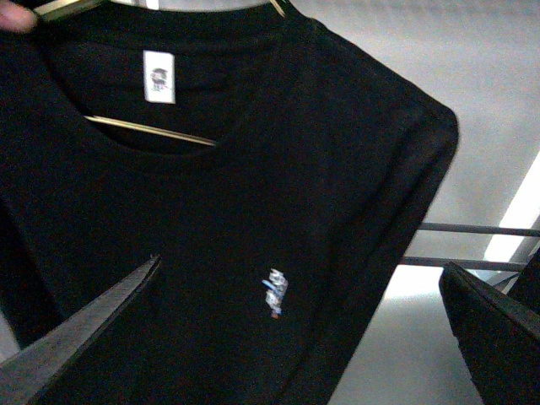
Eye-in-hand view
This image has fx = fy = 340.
**what's the real distance the point at (278, 51) to the small chest logo at (274, 292)**
184 millimeters.

**Quick check: how far is the point at (58, 124) from the point at (312, 83)?**
167 millimeters.

**In terms of depth, which comes first from the camera: the small chest logo at (274, 292) or the point at (285, 52)?**
The point at (285, 52).

**Estimate the camera's range to the point at (58, 124).**
219 millimeters.

**Which is closer: the point at (80, 146), the point at (506, 331)?**
The point at (506, 331).

**Give the depth of the point at (78, 138) relative to the camera.**
222 millimeters.

**Determine the distance from the point at (285, 52) to the point at (78, 138).**
147 millimeters.

**Work out how far the point at (312, 83) is from the camera's viewpoint.**
213 millimeters.

